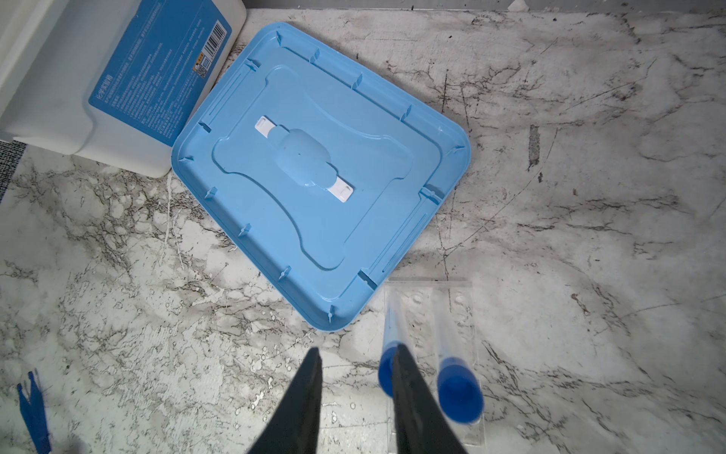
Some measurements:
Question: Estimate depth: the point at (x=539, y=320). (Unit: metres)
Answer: 0.224 m

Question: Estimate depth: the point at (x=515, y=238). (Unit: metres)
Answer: 0.240 m

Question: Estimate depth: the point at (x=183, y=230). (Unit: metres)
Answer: 0.341 m

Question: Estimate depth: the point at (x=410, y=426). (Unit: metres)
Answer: 0.066 m

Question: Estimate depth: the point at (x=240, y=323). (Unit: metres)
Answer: 0.294 m

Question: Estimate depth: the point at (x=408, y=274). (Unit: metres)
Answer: 0.257 m

